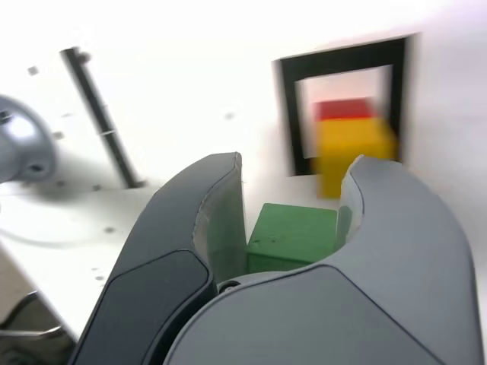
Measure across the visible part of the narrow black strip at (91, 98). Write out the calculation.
Actual size: about 14.9 cm
Endpoints: (67, 48), (134, 187)
Apparent size = sqrt((134 - 67)^2 + (187 - 48)^2) = 154 px
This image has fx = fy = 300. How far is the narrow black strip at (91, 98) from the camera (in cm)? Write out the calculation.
Distance = focal length * actual size / apparent size = 300 * 14.9 / 154 = 29.0 cm
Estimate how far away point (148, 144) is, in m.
0.301
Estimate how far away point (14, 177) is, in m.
0.329
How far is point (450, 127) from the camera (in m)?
0.230
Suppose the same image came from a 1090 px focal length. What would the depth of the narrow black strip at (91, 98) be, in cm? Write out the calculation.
Distance = focal length * actual size / apparent size = 1090 * 14.9 / 154 = 105.5 cm
